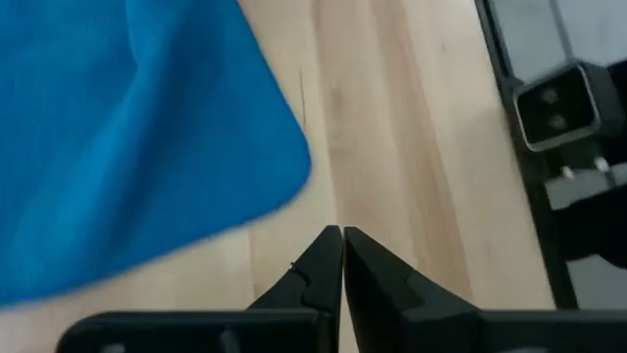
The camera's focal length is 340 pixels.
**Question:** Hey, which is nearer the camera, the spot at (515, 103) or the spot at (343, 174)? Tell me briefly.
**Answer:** The spot at (343, 174).

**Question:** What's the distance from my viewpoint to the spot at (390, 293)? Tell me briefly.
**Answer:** 6.3 cm.

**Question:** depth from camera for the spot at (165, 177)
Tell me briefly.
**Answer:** 15.1 cm, roughly.

